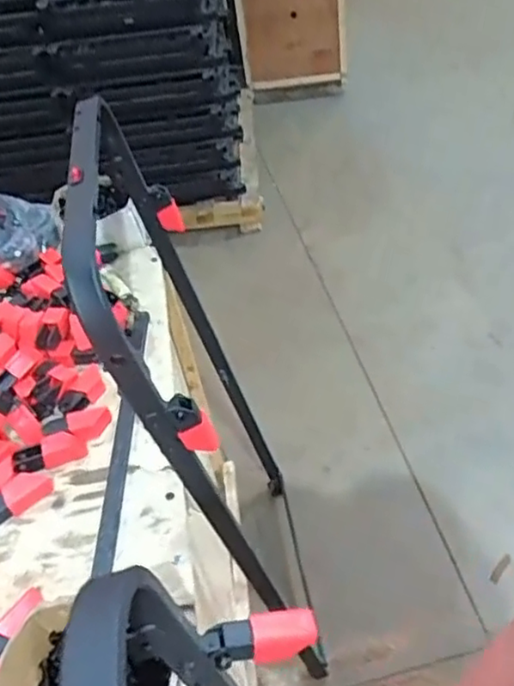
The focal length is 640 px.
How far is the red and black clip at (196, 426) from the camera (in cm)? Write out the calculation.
Edges: (177, 393), (206, 452)
True size ~ 7.5 cm
Size in pixels = sqrt((206 - 177)**2 + (452 - 393)**2) = 66 px
Depth = focal length * true size / size in pixels = 640 * 7.5 / 66 = 72.7 cm
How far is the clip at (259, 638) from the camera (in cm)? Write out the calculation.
Edges: (204, 649), (317, 627)
True size ~ 9.1 cm
Size in pixels = sqrt((317 - 204)**2 + (649 - 627)**2) = 115 px
Depth = focal length * true size / size in pixels = 640 * 9.1 / 115 = 50.6 cm
